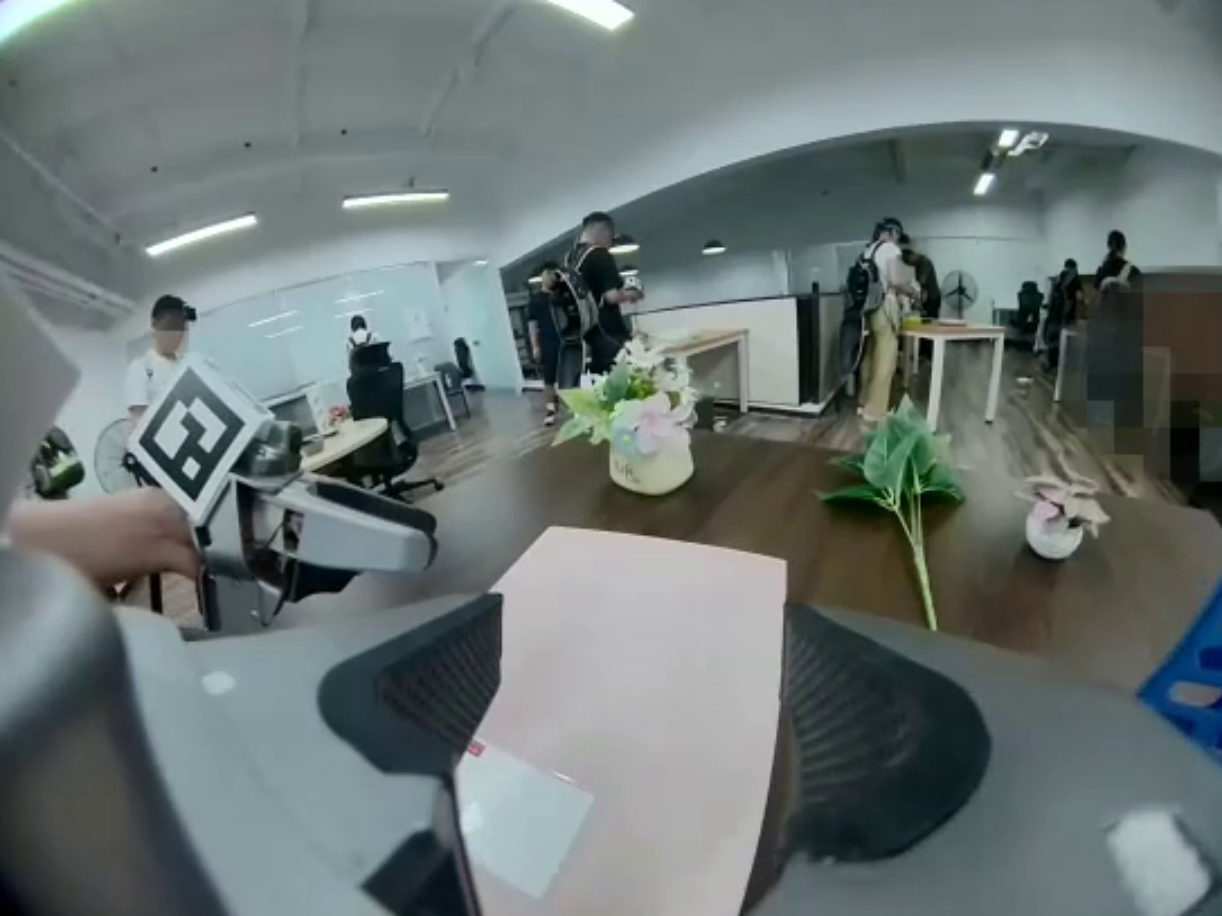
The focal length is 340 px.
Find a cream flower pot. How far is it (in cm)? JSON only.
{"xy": [658, 476], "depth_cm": 45.3}
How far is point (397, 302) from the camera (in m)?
3.969
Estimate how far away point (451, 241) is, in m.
4.299
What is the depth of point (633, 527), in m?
0.403
